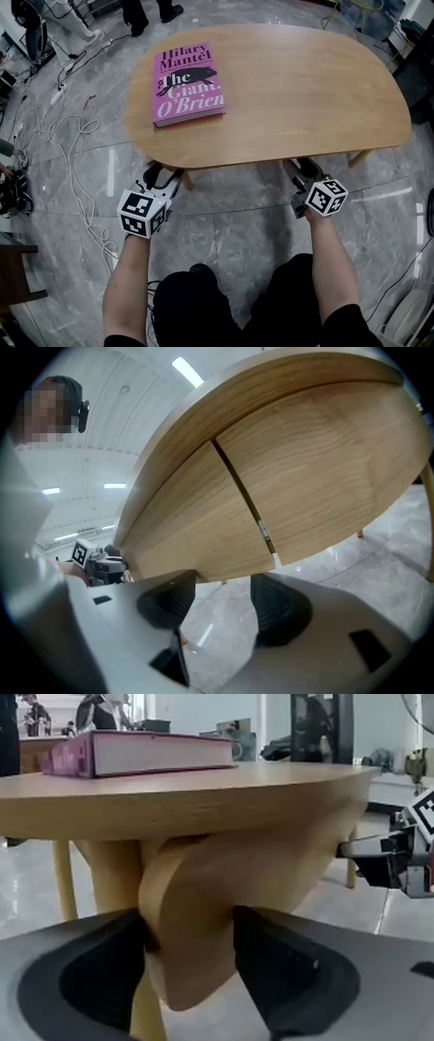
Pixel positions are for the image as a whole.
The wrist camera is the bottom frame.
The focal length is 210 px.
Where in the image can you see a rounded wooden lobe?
[190,926]

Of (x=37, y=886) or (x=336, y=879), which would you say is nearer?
(x=37, y=886)

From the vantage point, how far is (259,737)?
7.835 ft

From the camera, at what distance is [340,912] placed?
0.721m

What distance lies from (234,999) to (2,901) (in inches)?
33.28

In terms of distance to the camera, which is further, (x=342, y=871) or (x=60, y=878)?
(x=342, y=871)

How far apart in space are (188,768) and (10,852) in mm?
1379

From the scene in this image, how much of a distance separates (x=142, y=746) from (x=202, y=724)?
11.233 ft

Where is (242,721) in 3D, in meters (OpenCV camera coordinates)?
(0.389, -1.846, 2.345)

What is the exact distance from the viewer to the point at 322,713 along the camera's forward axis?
1.205 meters

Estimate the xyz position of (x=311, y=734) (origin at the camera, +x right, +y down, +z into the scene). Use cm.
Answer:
(74.4, -94.3, 135.3)

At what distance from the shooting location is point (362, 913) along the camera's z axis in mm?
704

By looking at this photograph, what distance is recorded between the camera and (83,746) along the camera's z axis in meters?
0.106

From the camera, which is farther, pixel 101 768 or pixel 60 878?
pixel 60 878

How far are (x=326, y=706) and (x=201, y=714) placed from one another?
2294mm

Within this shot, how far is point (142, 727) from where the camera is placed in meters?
2.621

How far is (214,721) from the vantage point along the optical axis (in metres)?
2.668

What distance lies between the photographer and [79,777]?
0.393 feet
